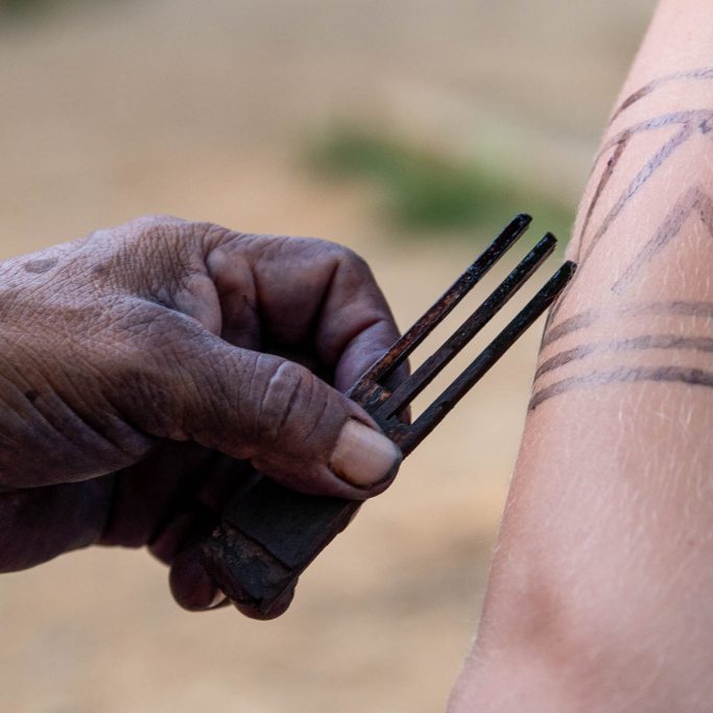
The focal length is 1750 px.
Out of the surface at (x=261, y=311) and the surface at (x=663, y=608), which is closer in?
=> The surface at (x=663, y=608).
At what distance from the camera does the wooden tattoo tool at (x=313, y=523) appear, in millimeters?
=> About 471 millimeters.
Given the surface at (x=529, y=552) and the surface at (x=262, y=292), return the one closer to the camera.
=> The surface at (x=529, y=552).
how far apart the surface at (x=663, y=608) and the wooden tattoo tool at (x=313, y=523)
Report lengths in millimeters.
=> About 109 millimeters.
